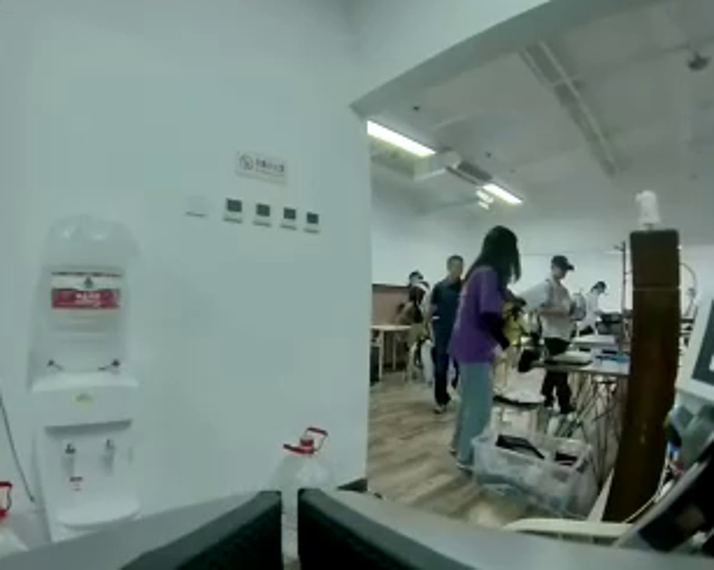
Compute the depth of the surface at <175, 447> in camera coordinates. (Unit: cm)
108.2 centimetres
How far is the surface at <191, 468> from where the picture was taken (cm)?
111.6 centimetres
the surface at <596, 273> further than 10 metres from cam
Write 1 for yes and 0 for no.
0
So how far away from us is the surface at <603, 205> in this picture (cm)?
525.2 centimetres
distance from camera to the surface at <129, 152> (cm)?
103.1 centimetres
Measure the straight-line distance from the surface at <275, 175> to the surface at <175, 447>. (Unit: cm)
117.2 centimetres
